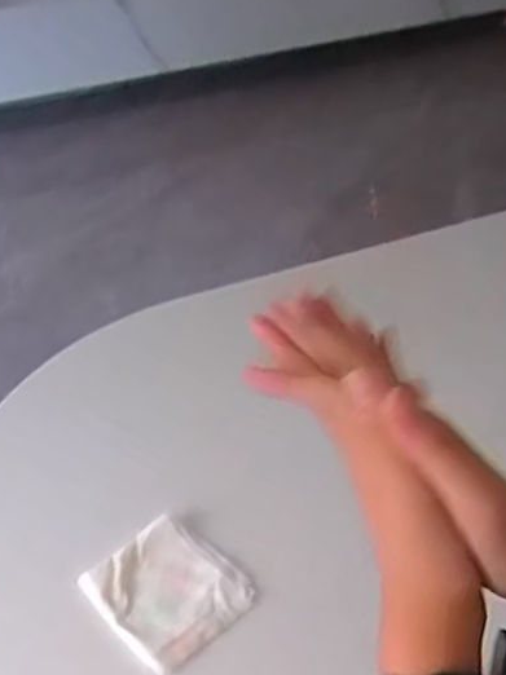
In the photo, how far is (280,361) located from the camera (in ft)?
1.275

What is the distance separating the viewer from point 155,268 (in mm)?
1587

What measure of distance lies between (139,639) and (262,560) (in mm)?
106

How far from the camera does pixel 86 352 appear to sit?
869mm

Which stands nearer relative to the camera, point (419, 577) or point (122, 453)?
point (419, 577)

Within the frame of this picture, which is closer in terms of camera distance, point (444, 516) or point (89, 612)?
point (444, 516)

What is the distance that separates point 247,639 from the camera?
1.923ft

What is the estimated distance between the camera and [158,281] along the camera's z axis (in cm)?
158.0

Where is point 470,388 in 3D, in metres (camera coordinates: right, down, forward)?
(0.218, 0.051, 0.800)

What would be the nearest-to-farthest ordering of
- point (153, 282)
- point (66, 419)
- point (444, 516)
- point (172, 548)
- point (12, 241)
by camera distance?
point (444, 516) < point (172, 548) < point (66, 419) < point (153, 282) < point (12, 241)

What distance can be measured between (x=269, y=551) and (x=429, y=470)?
1.070 ft

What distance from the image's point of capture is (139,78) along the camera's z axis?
81.39 inches

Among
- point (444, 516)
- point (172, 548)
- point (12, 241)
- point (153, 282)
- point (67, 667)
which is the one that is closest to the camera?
point (444, 516)

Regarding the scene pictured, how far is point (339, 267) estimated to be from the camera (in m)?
0.992

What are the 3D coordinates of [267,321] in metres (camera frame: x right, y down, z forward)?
(0.007, -0.008, 0.395)

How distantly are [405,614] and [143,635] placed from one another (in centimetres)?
30.5

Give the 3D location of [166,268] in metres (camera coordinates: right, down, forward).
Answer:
(-0.171, -0.137, 1.580)

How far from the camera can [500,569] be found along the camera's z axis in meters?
0.335

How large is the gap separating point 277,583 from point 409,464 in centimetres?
31.7

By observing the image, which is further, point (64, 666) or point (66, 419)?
point (66, 419)

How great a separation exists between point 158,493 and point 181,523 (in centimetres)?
24.4

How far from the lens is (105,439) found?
0.865m

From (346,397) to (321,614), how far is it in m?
0.312
